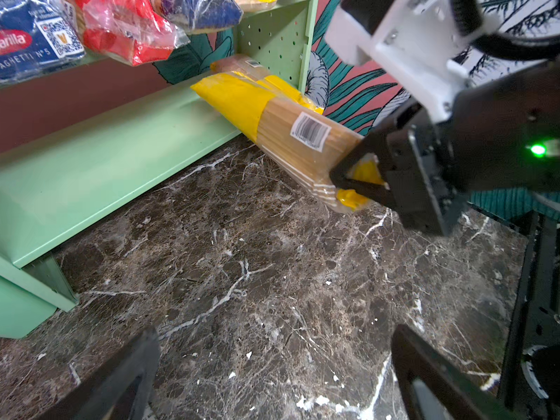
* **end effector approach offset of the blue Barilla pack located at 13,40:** 10.8 cm
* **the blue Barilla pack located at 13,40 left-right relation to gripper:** left
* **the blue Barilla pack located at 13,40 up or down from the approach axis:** up
